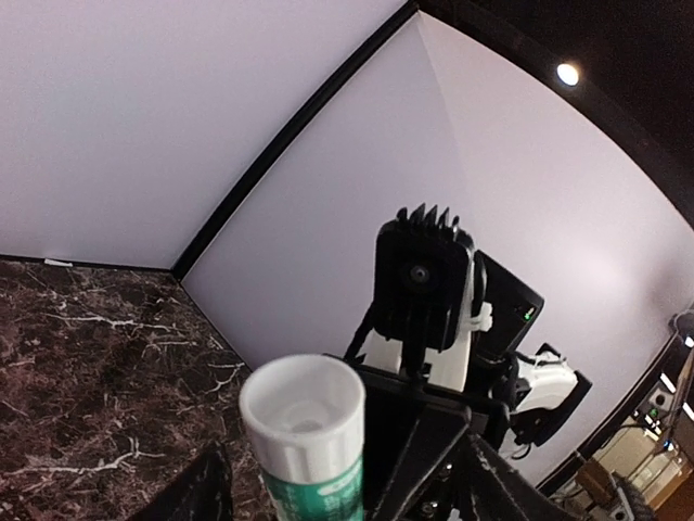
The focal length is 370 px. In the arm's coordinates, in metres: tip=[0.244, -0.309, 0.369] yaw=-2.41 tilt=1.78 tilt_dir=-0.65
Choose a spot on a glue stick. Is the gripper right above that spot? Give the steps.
Glue stick: at (301, 402)
Going straight down, the gripper lands: below the picture
Offset right in the picture ≈ -0.028 m
Offset up in the picture ≈ -0.026 m (as if seen from straight overhead; perspective puts the point's pixel above the landing spot)
Picture right, in the arm's axes = (cos(yaw), sin(yaw)) = (cos(-2.41), sin(-2.41)) = (-0.744, -0.668)
Picture up, in the arm's axes = (-sin(yaw), cos(yaw)) = (0.668, -0.744)
Move = offset right * picture right + offset up * picture up = -0.028 * (-0.744, -0.668) + (-0.026) * (0.668, -0.744) = (0.003, 0.038) m
New position = tip + move = (0.244, -0.309) + (0.003, 0.038) = (0.247, -0.271) m
Length of the move = sqrt(0.003^2 + 0.038^2) = 0.038 m
Lined up (within 0.02 m)? 0.038 >= 0.02, so no
